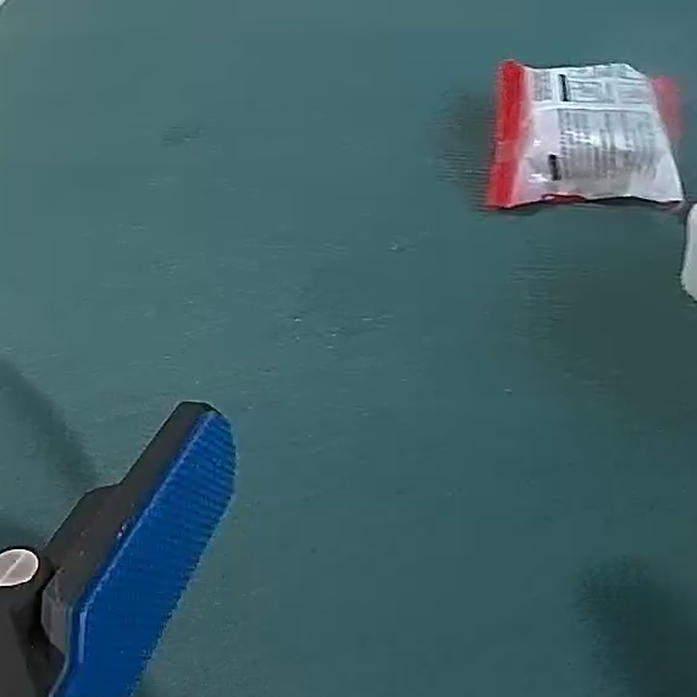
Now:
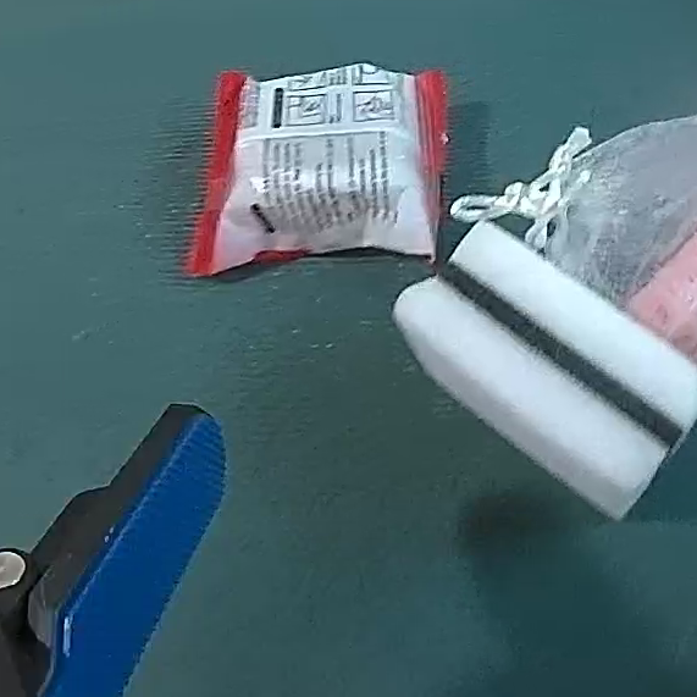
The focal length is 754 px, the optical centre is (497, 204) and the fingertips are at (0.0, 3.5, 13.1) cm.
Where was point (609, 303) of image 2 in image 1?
out of view
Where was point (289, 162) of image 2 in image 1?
[579, 126]
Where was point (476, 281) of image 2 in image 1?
out of view
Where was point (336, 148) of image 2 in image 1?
[612, 119]
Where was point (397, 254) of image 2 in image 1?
[651, 202]
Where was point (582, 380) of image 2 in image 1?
out of view
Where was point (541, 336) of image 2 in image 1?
out of view
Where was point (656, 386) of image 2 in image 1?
out of view
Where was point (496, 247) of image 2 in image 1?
out of view
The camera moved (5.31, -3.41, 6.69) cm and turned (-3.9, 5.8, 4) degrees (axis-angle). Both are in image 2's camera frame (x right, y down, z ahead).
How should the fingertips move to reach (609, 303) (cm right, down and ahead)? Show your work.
In image 1: out of view, so can't triangulate
Depth by eye ≈ 14.1 cm
Right of the camera = (x - centre x) * depth / focal length = (609 - 497) * 14.1 / 754 = 2.1 cm
Down from the camera = (y - centre y) * depth / focal length = (303 - 204) * 14.1 / 754 = 1.9 cm
From the fingertips = (right, down, depth) - fingertips = (2.1, 1.9, 14.1) - (0.0, 3.5, 13.1) = (2.1, -1.6, 1.0) cm
Is that point where the fingertips would close? maybe
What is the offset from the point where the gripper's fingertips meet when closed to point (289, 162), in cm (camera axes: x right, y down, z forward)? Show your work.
In image 1: (579, 126)
Lens distortion: small
With the camera's turn undone = (579, 126) rotated by (3.9, -5.8, -4) degrees = (495, 71)
Disparity in x = 495 - 289 = 206 px
Pixels from centre = 495 - 497 = -2 px
Depth = (focal length * move right - pixels from centre * move ahead) / disparity = (754 * 5.31 - (-2) * 6.69) / 206 = (4003.74 - (-13.38)) / 206 = 4017.12 / 206 = 19.5 cm
Right of the camera = (x - centre x) * depth / focal length = (289 - 497) * 19.5 / 754 = -5.4 cm
Down from the camera = (y - centre y) * depth / focal length = (162 - 204) * 19.5 / 754 = -1.1 cm
From the fingertips = (right, down, depth) - fingertips = (-5.4, -1.1, 19.5) - (0.0, 3.5, 13.1) = (-5.4, -4.6, 6.4) cm
Is that point where the fingertips would close? no
